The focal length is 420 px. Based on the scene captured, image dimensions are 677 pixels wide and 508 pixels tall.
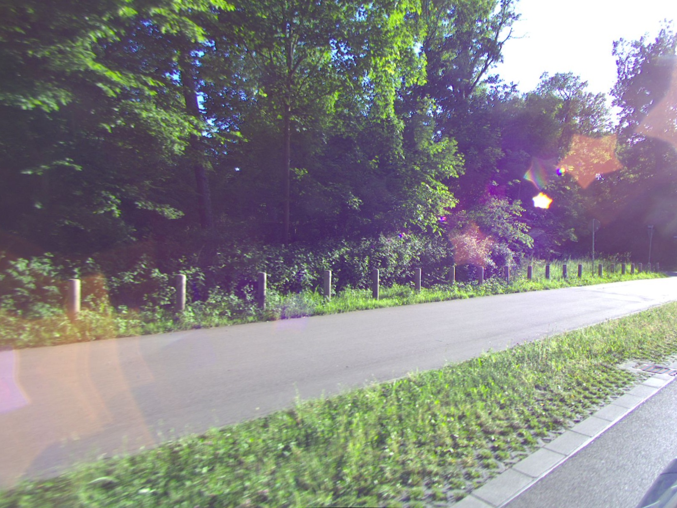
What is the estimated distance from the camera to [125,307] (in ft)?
24.6

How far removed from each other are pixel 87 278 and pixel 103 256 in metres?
0.52

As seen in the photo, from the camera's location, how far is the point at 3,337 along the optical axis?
19.7 feet

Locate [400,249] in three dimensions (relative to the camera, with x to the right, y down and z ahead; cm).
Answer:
(188, -15, 1265)

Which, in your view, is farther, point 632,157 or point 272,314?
point 632,157

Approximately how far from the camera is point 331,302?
9.54 m

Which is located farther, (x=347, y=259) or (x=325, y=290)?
(x=347, y=259)

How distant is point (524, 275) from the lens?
15.3 m

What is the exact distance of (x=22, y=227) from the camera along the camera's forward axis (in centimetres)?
813

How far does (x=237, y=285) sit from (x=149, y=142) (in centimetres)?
333

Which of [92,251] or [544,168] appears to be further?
[544,168]

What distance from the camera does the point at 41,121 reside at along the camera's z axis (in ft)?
22.3

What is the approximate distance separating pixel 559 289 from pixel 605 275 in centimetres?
783

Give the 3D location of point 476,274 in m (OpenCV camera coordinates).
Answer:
(4.85, 0.68, 14.57)

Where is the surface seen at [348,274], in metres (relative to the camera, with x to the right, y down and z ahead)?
(0.27, 0.54, 11.39)

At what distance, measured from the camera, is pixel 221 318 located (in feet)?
26.0

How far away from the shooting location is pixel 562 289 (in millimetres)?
15237

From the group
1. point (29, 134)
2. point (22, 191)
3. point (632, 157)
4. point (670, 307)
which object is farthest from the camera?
point (632, 157)

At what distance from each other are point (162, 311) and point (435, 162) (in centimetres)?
981

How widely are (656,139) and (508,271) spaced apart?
33795mm

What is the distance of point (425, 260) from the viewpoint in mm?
13617

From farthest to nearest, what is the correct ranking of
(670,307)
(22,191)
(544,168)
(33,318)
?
(544,168) → (670,307) → (22,191) → (33,318)

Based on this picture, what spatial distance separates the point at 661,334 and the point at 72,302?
409 inches
